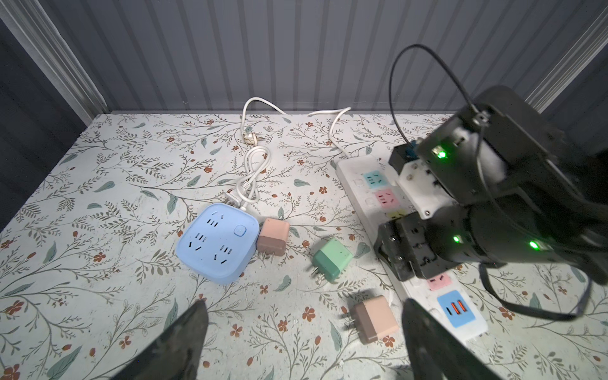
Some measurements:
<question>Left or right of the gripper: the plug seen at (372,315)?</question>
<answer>It's right for the plug seen at (372,315).</answer>
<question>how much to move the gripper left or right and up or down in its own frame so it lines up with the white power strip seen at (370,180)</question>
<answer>The gripper should go 4.9 inches to the right and 2.8 inches down.</answer>
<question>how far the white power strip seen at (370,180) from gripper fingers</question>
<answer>It's 12.9 inches.</answer>
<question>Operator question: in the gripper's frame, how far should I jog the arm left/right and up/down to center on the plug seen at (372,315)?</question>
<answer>To line the gripper up with the plug seen at (372,315) in its own frame, it should move 3.4 inches to the right and 6.3 inches down.</answer>
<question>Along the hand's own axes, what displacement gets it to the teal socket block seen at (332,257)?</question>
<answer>Using the gripper's own axes, the move from the fingertips to the teal socket block seen at (332,257) is 1.7 inches to the right, 5.1 inches down and 6.7 inches forward.</answer>
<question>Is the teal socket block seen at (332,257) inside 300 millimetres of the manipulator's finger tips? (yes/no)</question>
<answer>Yes.</answer>
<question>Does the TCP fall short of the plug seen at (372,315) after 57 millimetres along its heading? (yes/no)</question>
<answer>Yes.</answer>
